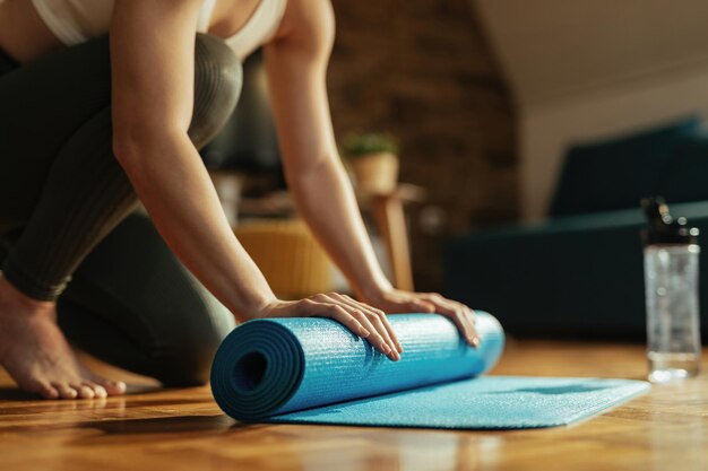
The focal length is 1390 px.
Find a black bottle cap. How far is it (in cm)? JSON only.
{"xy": [665, 225], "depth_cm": 203.8}
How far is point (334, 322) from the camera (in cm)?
162.7
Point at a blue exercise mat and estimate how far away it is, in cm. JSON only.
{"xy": [388, 386], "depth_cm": 175.2}
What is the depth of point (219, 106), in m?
1.829
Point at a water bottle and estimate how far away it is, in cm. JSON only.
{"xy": [671, 295], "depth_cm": 209.0}
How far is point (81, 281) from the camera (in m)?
1.974
